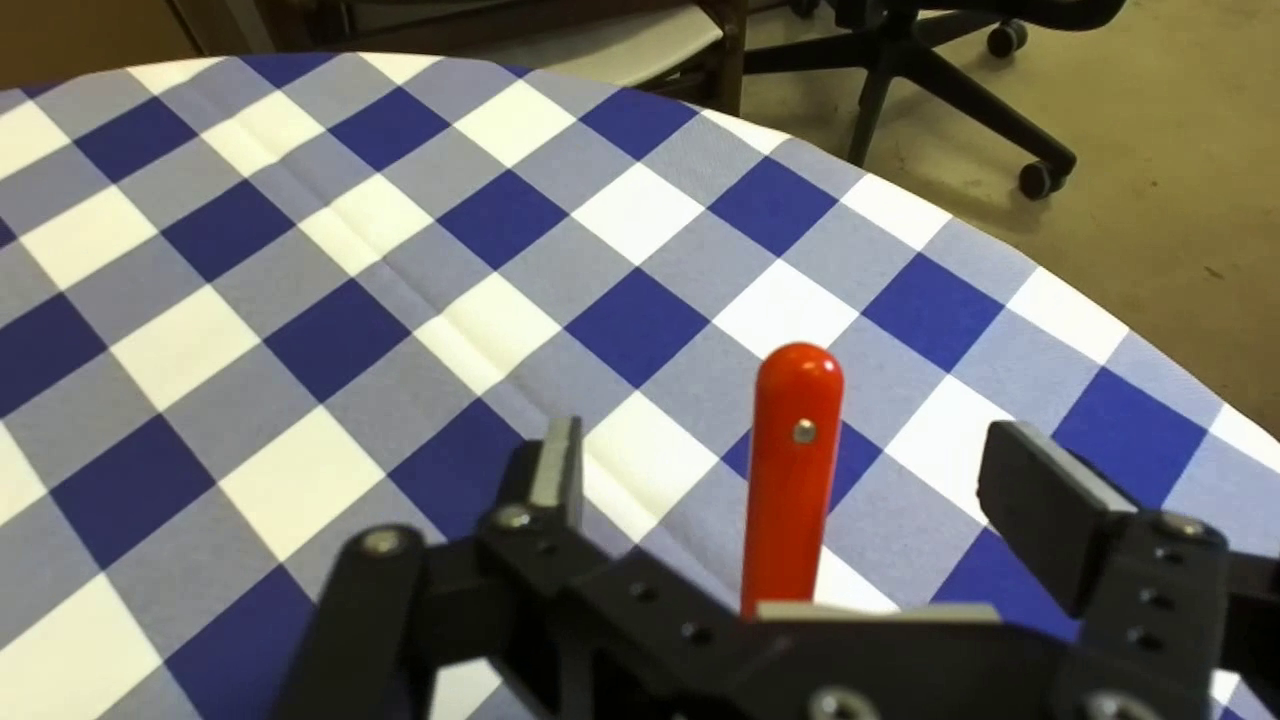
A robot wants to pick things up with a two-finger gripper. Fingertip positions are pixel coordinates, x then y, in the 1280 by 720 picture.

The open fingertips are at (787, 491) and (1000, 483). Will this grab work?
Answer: No

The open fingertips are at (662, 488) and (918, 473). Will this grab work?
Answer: Yes

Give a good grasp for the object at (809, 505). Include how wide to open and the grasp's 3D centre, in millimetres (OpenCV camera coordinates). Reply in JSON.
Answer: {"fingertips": [[700, 477], [875, 480]], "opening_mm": 39, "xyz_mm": [33, 27, 164]}

